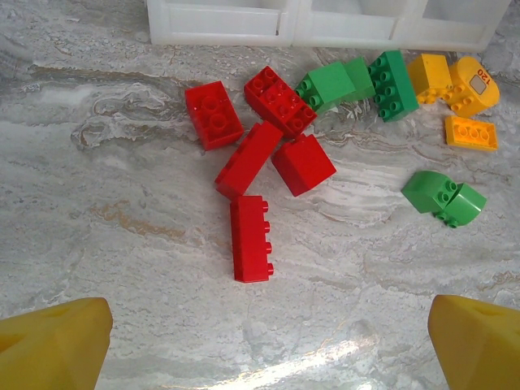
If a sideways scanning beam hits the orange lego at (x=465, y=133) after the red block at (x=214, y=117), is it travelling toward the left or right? right
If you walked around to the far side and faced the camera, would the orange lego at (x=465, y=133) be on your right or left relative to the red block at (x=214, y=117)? left
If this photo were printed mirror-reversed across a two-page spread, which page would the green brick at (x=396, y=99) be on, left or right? left
